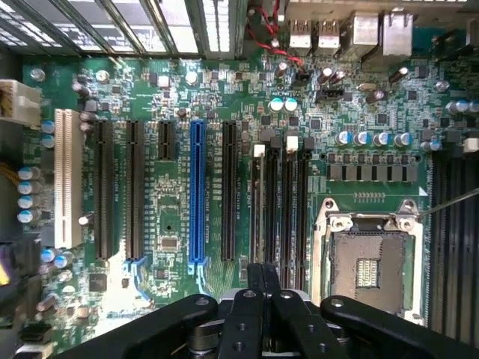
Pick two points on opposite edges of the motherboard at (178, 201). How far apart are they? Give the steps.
True size ≈ 26.9 cm
Edges: (23, 205), (430, 197)
Size in pixels = √((430 − 23)² + (205 − 197)²) = 407 px
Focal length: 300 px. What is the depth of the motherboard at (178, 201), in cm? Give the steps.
Depth = focal length × true size / size in pixels = 300 × 26.9 / 407 = 19.8 cm
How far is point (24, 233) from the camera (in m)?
0.190
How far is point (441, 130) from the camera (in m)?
0.201
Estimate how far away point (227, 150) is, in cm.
19.3
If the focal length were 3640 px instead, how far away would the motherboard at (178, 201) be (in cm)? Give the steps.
Depth = focal length × true size / size in pixels = 3640 × 26.9 / 407 = 240.6 cm
